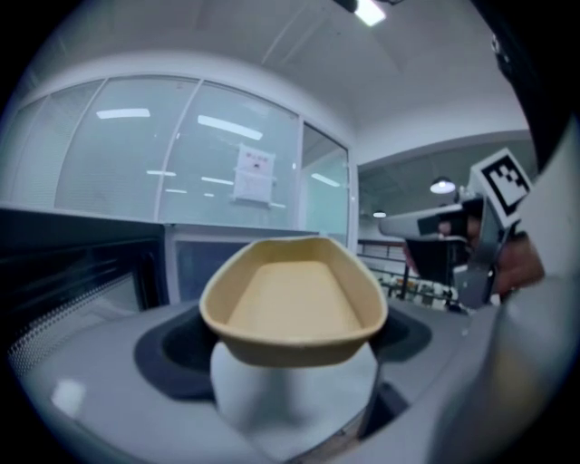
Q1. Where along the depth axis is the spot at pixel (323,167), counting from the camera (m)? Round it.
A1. 1.64 m

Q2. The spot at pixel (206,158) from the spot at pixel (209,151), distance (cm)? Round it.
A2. 6 cm

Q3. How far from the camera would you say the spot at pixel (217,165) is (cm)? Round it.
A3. 88 cm

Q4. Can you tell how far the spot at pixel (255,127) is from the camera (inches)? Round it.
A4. 40 in

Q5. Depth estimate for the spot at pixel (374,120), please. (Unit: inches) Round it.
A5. 62 in

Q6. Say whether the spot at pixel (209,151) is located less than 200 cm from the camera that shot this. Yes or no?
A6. yes

